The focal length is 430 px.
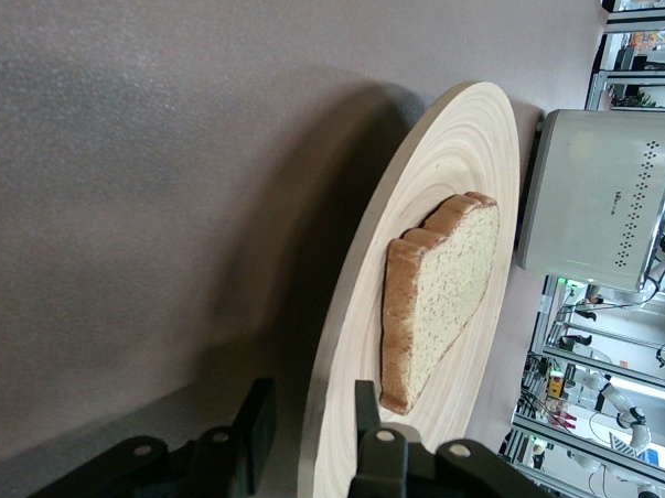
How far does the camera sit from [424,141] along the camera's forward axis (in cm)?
17.0

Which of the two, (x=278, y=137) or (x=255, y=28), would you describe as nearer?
(x=255, y=28)

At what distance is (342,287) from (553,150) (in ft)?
1.912

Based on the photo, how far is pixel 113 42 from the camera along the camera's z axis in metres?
0.107

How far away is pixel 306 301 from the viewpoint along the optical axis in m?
0.201

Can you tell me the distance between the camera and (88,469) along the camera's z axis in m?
0.101

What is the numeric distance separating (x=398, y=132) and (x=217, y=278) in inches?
5.79

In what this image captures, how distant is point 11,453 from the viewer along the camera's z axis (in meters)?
0.105

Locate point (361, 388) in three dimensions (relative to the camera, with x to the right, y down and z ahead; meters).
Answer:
(0.010, 0.050, 0.151)

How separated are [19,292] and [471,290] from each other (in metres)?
0.277

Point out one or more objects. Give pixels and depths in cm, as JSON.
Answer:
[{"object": "toast", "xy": [448, 289], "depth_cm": 27.0}, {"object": "plate", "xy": [471, 144], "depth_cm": 26.2}]

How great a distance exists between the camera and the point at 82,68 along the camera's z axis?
102mm

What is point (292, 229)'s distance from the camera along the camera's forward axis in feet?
0.599

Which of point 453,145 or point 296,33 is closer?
point 296,33

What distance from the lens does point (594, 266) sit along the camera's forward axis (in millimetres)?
596

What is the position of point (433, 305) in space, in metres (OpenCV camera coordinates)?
(0.061, 0.034, 0.255)

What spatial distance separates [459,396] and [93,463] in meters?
0.318

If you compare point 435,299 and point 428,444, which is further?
point 428,444
